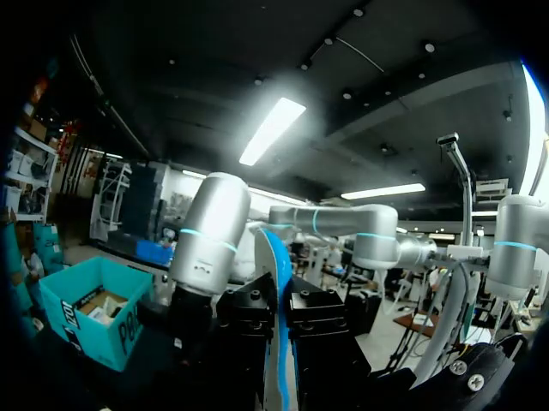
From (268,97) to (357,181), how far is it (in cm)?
299.5

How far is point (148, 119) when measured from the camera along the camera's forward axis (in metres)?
2.881

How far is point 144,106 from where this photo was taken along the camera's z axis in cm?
243.8

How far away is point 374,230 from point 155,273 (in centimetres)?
143.3

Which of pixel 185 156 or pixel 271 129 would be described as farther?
pixel 185 156

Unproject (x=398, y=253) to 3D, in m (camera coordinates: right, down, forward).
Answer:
(0.368, 0.133, 0.463)

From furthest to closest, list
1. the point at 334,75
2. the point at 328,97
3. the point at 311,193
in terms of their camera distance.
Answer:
the point at 311,193 → the point at 328,97 → the point at 334,75

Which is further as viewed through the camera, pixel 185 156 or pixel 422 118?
pixel 185 156

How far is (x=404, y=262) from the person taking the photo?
0.503 meters

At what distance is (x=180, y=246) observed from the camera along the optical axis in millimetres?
228

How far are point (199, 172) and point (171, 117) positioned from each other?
6.290ft

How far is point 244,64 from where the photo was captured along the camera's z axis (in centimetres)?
165.0

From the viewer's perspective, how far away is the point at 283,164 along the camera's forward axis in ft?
13.020

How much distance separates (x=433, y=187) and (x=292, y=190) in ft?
12.918

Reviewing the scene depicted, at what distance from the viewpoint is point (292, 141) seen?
127.12 inches

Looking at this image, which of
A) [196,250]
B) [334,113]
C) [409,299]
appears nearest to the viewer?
[196,250]

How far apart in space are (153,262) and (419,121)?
3.453 m

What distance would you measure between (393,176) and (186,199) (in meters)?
5.146

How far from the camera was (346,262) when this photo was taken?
2.150 metres

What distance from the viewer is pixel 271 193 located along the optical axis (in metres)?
5.134

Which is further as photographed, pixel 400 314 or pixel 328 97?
pixel 400 314

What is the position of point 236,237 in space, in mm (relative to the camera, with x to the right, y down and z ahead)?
(-62, 38, 255)

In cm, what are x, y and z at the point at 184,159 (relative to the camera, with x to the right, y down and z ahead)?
(-265.0, -142.6, 438.8)
